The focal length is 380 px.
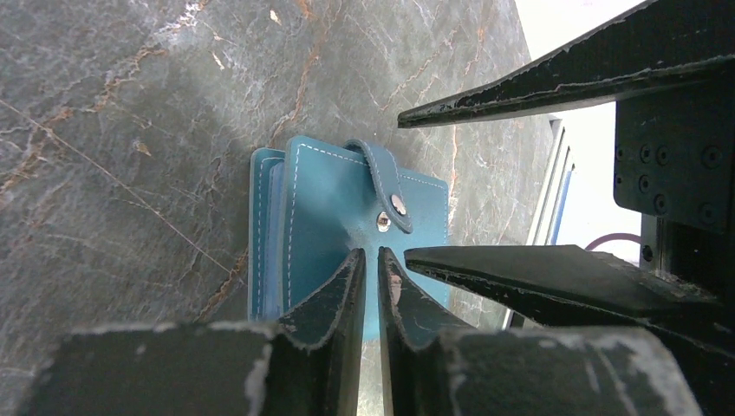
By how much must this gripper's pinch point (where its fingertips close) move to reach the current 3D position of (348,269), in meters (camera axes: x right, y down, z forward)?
(-0.006, 0.000, -0.033)

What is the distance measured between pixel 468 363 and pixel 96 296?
0.340ft

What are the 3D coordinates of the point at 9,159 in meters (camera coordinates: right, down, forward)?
(-0.083, -0.011, 0.085)

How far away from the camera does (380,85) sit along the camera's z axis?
0.191m

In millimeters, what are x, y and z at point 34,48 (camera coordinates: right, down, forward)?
(-81, -39, 89)

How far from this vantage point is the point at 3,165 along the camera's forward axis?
8.4cm

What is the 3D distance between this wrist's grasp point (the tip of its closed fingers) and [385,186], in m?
0.028

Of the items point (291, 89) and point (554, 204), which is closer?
point (291, 89)

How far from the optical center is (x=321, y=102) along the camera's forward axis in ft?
0.523

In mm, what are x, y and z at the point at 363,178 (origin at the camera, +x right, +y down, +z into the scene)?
(-4, -12, 150)

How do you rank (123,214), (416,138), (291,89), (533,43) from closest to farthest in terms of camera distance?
(123,214), (291,89), (416,138), (533,43)

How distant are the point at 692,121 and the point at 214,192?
0.142 metres

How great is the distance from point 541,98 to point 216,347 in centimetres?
9.7

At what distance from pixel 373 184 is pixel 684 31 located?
104 mm

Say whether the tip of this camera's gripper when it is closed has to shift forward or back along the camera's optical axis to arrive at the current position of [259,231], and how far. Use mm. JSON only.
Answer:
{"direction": "back", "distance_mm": 21}

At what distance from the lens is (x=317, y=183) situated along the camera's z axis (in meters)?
0.132

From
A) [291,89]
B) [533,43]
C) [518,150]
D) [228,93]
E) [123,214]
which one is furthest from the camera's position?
[533,43]

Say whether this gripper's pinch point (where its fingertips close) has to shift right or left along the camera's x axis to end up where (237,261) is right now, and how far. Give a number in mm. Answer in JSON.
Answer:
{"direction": "left", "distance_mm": 44}

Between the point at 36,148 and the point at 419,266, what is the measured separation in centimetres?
11.3

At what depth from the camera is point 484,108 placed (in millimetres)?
110

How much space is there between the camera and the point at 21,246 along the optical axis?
86 mm

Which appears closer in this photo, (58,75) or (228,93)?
(58,75)

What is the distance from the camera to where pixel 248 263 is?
0.130 meters

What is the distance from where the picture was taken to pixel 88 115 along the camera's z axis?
0.317 ft

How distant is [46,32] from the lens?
91mm

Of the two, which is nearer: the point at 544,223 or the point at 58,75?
the point at 58,75

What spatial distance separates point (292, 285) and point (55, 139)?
74 mm
